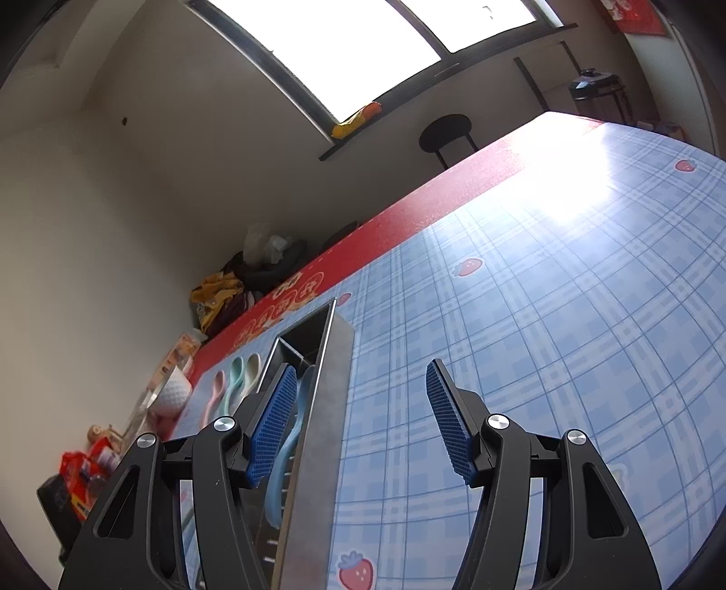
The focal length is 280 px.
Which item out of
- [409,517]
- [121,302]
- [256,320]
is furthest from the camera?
[121,302]

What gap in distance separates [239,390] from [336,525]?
0.979 feet

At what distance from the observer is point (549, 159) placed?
26.4cm

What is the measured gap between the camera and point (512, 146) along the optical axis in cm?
36.5

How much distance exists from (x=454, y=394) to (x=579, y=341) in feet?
0.314

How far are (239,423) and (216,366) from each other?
0.595 meters

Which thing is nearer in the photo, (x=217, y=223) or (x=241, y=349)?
(x=241, y=349)

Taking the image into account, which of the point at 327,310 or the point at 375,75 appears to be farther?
the point at 375,75

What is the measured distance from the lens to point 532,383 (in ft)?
0.416

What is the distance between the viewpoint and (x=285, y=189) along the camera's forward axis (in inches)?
48.89

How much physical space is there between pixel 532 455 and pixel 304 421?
0.466ft

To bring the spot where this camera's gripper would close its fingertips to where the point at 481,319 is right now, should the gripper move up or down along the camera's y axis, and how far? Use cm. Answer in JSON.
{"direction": "up", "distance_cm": 2.3}

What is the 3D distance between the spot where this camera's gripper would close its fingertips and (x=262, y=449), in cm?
6.3

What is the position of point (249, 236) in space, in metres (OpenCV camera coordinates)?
(-0.486, -0.292, 1.169)

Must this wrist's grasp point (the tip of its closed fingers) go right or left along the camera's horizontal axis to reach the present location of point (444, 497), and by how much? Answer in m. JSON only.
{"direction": "right", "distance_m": 0.043}

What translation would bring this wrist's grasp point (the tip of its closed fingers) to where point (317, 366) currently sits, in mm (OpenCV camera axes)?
(-32, 13, 78)

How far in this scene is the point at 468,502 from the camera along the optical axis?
0.339 ft

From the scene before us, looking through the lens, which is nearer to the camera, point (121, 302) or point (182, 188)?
point (121, 302)

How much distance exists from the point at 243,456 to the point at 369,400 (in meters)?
0.147

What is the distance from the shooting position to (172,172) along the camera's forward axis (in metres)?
1.206

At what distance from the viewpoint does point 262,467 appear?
0.073 metres

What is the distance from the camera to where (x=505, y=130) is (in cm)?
94.9

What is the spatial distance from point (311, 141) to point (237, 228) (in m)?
0.611

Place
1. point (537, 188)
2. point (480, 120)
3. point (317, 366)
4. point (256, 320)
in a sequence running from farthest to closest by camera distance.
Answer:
point (480, 120) → point (256, 320) → point (537, 188) → point (317, 366)

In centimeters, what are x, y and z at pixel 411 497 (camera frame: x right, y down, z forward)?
(2.9, 10.7, 12.5)

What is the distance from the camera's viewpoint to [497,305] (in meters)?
0.185

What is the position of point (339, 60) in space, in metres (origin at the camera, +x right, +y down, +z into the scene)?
(-0.089, -1.146, 0.963)
